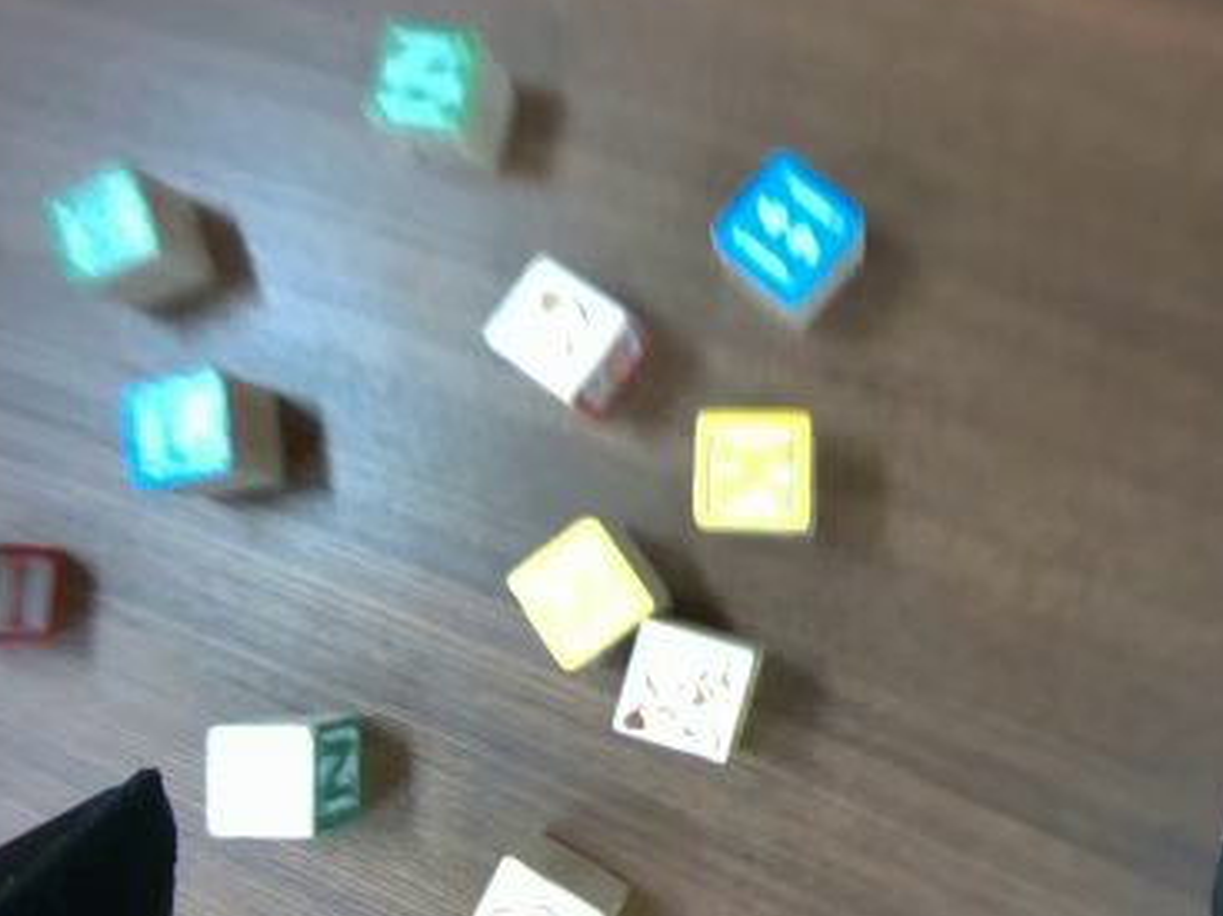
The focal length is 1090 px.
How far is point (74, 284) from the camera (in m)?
0.36
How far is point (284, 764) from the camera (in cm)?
29.3
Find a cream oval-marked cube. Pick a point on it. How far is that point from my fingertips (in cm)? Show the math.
Where the fingertips would meet: pixel (694, 843), depth ≈ 9.5 cm
Cream oval-marked cube: pixel (688, 687), depth ≈ 28.0 cm
Forward = object depth - fingertip depth = 28.0 - 9.5 = 18.5 cm
Right of the fingertips ≈ -0.2 cm
Down from the fingertips ≈ 2.7 cm
Straight-line distance = sqrt(forward^2 + right^2 + down^2) = sqrt(18.5^2 + (-0.2)^2 + 2.7^2) = 18.7 cm
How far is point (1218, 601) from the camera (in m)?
0.29
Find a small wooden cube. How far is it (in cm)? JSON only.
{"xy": [554, 897], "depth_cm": 27.8}
